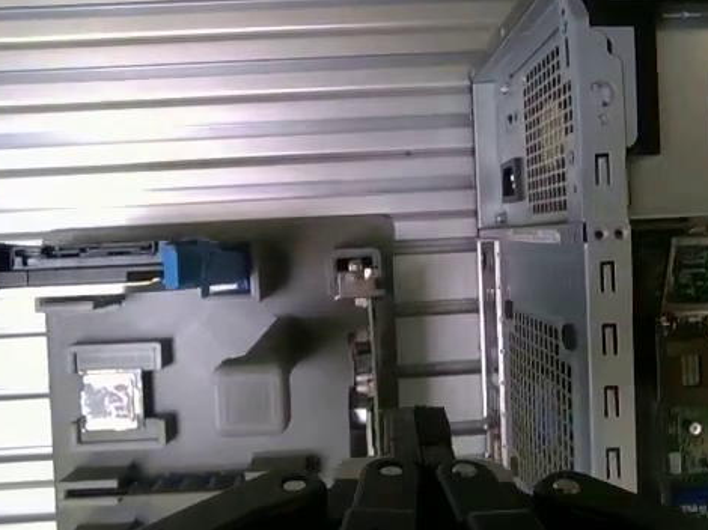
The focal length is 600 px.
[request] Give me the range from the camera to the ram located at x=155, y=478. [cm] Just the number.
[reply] 37.3
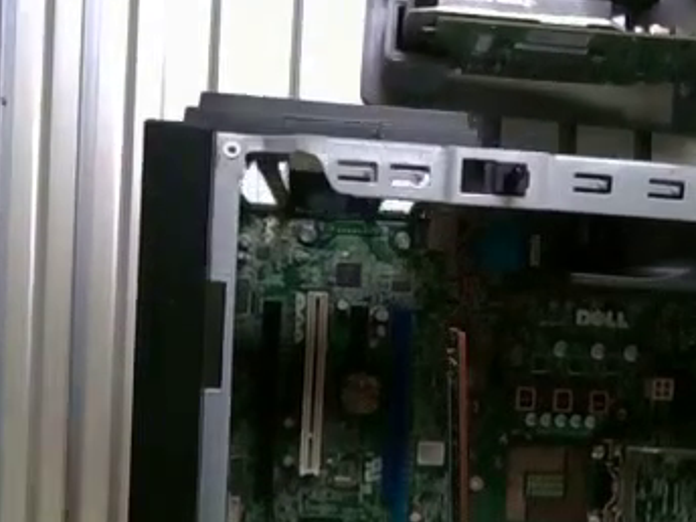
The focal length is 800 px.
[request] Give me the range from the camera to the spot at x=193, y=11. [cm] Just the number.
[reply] 40.9
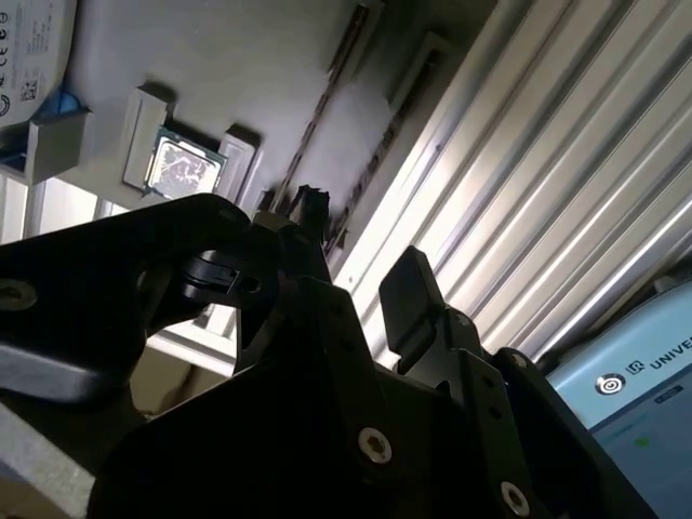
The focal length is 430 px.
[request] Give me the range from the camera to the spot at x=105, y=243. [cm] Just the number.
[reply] 8.0
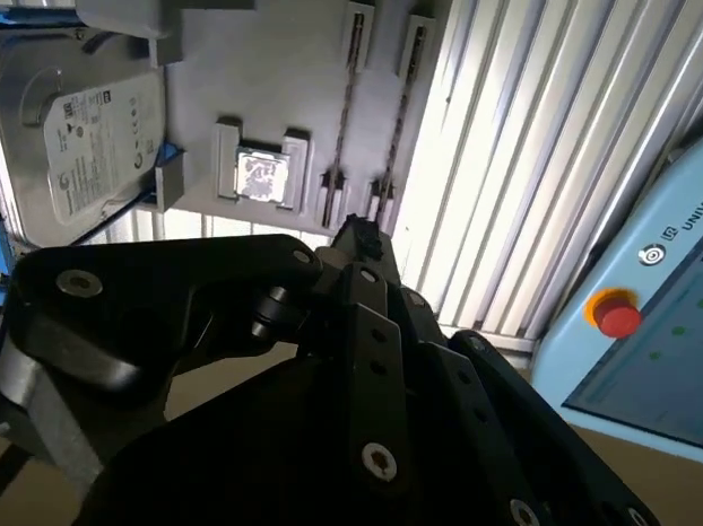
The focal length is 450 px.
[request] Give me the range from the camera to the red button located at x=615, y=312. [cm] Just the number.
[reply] 31.6
